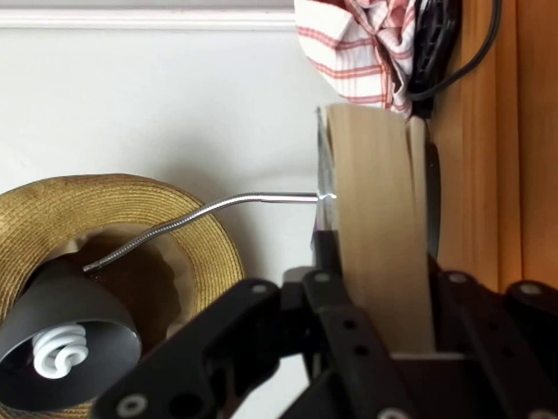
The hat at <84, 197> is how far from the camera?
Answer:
0.465 m
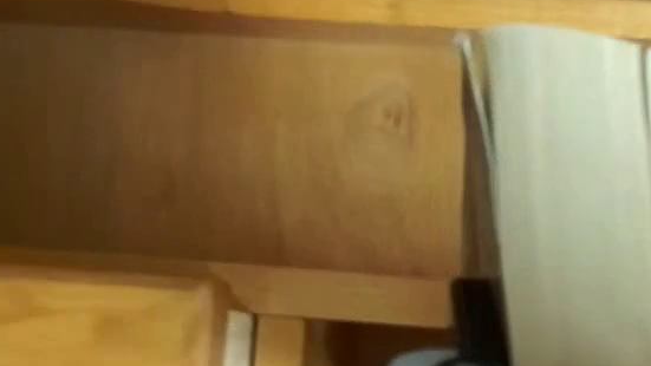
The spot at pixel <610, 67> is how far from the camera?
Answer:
0.155 m
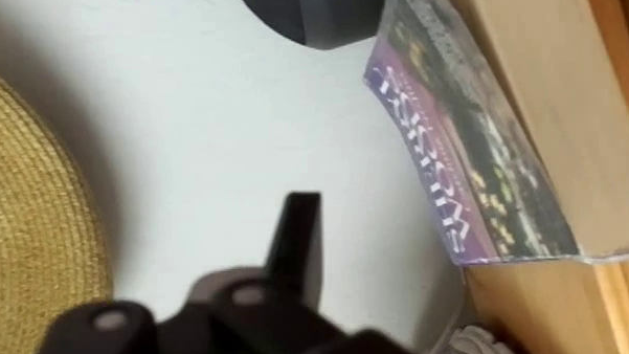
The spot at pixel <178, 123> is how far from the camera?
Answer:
0.510 m
